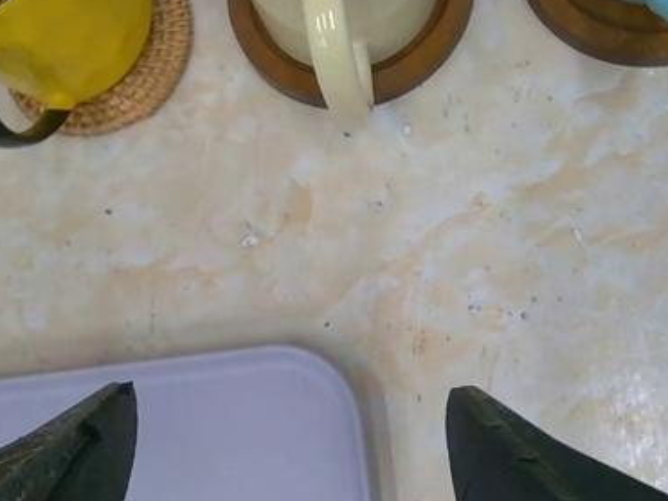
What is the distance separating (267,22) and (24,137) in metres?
0.110

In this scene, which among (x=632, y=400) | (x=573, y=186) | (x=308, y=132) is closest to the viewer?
(x=632, y=400)

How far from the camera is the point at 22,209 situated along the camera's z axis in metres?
0.337

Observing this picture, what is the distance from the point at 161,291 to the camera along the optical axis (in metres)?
0.317

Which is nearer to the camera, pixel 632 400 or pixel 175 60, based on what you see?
pixel 632 400

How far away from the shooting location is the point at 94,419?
120 mm

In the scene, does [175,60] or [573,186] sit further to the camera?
[175,60]

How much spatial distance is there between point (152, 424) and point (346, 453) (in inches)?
3.44

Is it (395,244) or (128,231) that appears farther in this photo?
(128,231)

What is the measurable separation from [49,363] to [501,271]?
8.16 inches

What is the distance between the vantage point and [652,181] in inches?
11.41

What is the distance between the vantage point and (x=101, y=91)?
1.065ft

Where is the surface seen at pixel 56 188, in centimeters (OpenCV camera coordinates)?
(-13.3, -3.0, 33.6)

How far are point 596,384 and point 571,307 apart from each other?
32 millimetres

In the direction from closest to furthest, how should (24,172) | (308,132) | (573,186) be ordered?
(573,186)
(308,132)
(24,172)

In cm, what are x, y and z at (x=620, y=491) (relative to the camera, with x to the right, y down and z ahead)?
(3.7, 3.1, 9.1)

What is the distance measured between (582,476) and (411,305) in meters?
0.201

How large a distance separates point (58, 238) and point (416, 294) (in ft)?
0.559

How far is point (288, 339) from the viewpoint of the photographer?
0.993 feet

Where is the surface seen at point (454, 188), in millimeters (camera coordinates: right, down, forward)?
(51, -26, 303)

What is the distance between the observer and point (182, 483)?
0.295m

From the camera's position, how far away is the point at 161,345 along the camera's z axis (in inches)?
12.29

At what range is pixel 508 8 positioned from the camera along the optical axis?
31.4 centimetres
